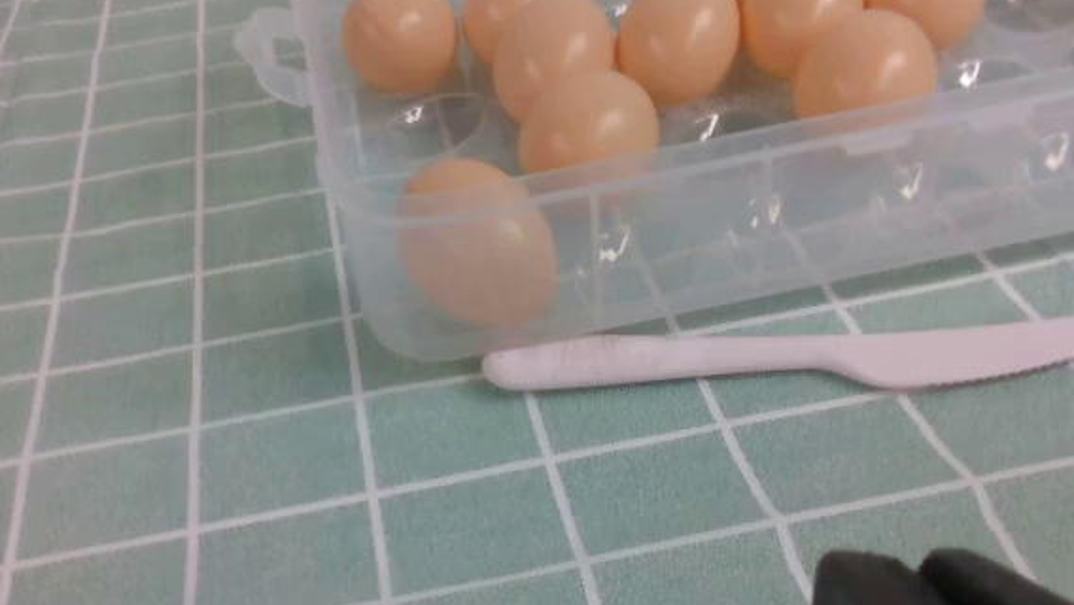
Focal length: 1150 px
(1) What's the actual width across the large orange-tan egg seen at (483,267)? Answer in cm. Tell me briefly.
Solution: Width-wise, the large orange-tan egg seen at (483,267) comes in at 4.0 cm.
